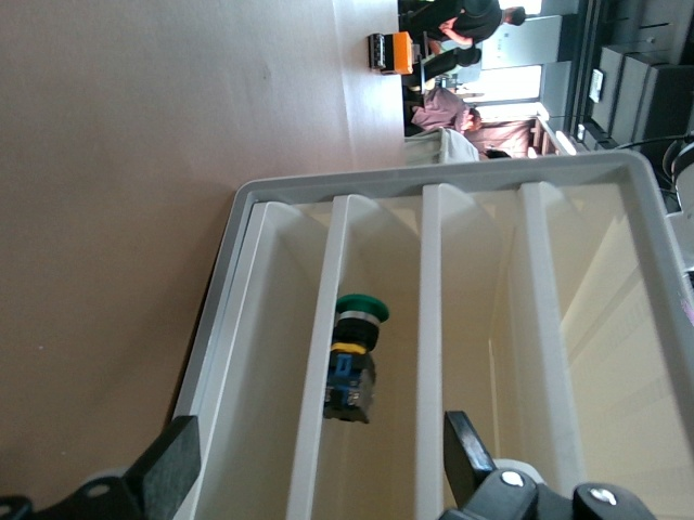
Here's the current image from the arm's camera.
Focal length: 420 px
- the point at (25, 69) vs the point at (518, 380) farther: the point at (518, 380)
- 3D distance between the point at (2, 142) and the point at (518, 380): 30.2 cm
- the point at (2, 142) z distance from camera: 16.1 cm
